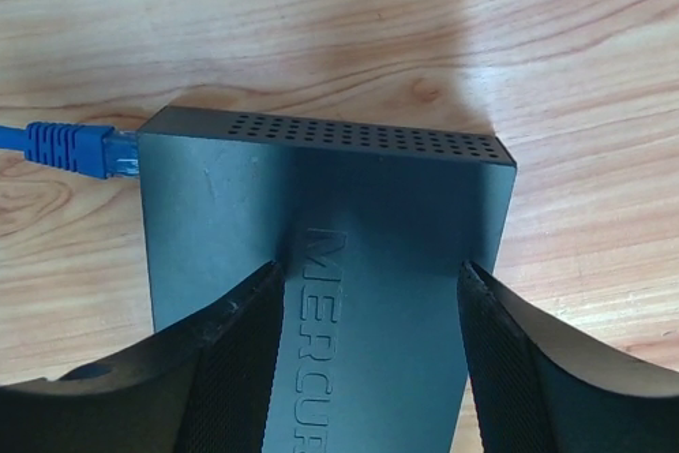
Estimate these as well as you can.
Input: how far r the fingers from the blue plug @ 74,146
Output: About 8.9cm from the blue plug @ 74,146.
